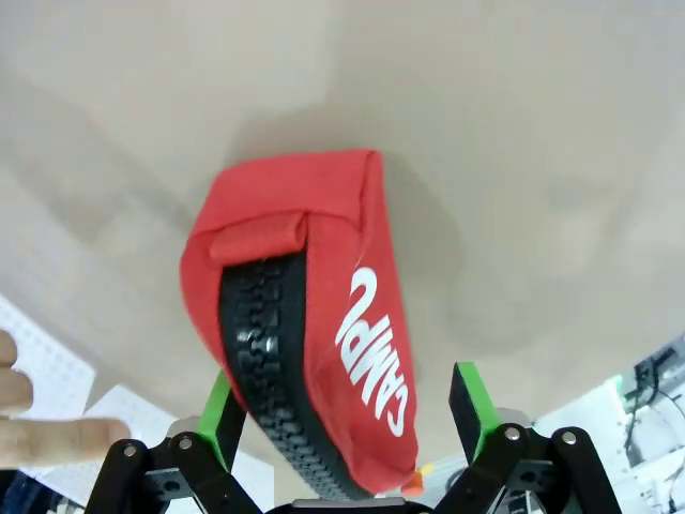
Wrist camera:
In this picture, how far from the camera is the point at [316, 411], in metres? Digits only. 0.127
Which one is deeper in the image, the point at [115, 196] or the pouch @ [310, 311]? point at [115, 196]
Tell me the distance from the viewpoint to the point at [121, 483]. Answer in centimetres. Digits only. 7.2
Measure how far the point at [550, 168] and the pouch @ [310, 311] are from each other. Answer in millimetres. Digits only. 141
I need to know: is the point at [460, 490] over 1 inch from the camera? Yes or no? Yes.
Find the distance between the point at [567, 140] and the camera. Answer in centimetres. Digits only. 16.2
